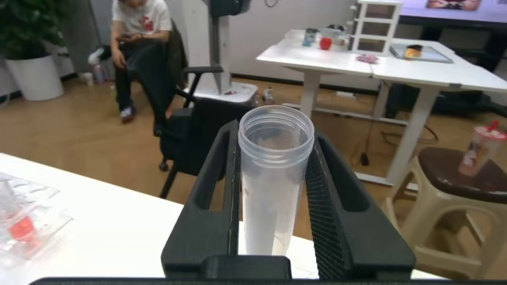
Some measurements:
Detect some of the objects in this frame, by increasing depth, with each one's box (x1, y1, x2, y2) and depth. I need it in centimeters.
- clear plastic tray: [0, 173, 73, 260]; 38.2 cm
- white table: [0, 154, 318, 285]; 42.3 cm
- plastic cup: [459, 127, 507, 177]; 88.1 cm
- black office chair: [128, 43, 252, 199]; 93.1 cm
- brown plastic stool: [383, 147, 507, 279]; 96.8 cm
- white table: [257, 30, 507, 185]; 117.4 cm
- red apple: [320, 38, 332, 50]; 160.2 cm
- white table: [194, 82, 258, 104]; 208.8 cm
- green potted plant: [0, 0, 67, 101]; 217.4 cm
- white plant pot: [6, 55, 64, 101]; 245.6 cm

